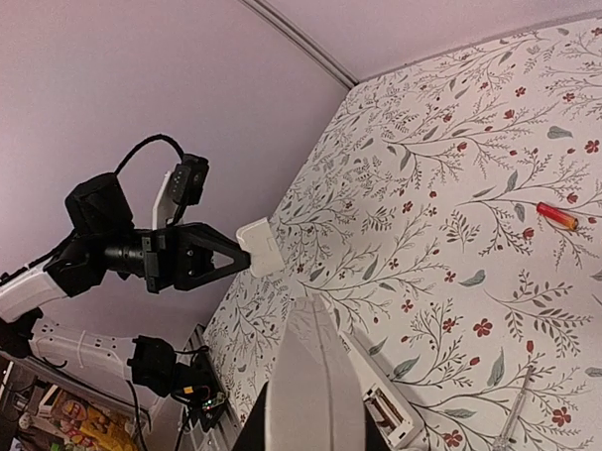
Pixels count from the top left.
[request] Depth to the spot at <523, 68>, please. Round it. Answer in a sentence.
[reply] The estimated depth of the spot at <523, 68> from the camera is 35 cm.
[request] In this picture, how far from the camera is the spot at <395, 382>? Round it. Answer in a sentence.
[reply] Relative to the camera, the spot at <395, 382> sits at a depth of 29 cm.
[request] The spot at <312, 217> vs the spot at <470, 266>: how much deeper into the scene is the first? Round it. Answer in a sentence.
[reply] Along the optical axis, the spot at <312, 217> is offset behind the spot at <470, 266> by 30 cm.
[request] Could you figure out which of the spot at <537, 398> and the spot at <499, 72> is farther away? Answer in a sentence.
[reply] As for the spot at <537, 398> and the spot at <499, 72>, the farther away is the spot at <499, 72>.
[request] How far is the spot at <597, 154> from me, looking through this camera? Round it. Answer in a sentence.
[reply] The distance from the camera to the spot at <597, 154> is 22 cm.
